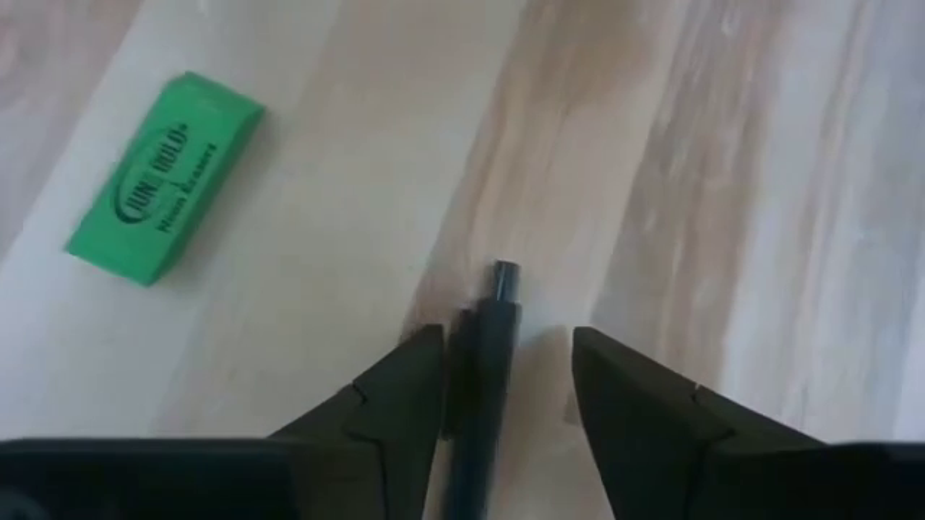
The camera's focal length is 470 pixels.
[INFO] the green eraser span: 2 in
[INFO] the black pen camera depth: 4 in
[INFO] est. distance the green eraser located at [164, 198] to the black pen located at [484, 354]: 3 in
